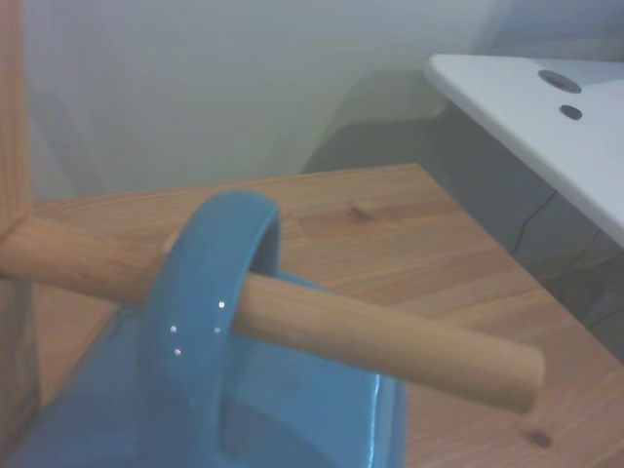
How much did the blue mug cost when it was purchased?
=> The photo does not show how much the blue mug cost.
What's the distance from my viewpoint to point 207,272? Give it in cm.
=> 8.1cm
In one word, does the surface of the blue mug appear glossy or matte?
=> Glossy
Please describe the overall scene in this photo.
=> A glossy blue mug hangs by its handle on a wooden peg that extends from an upright wooden post. Beneath it is a wooden surface with visible grain and knots. A white panel with two holes appears at the upper right, and a plain pale wall is in the background.
